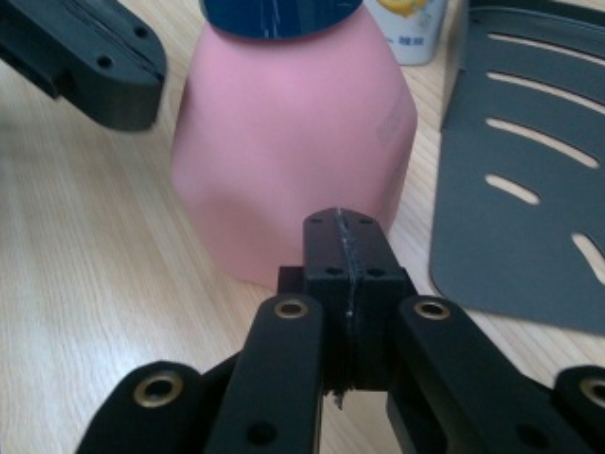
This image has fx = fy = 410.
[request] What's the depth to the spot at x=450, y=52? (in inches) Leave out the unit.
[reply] 9.0
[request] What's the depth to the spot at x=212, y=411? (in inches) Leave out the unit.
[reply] 2.4
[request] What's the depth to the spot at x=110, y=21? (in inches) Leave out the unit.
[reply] 3.7
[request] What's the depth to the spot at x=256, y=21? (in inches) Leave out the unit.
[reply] 3.5
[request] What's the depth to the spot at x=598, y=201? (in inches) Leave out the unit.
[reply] 7.5
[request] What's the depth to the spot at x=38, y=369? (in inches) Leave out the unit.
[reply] 6.3
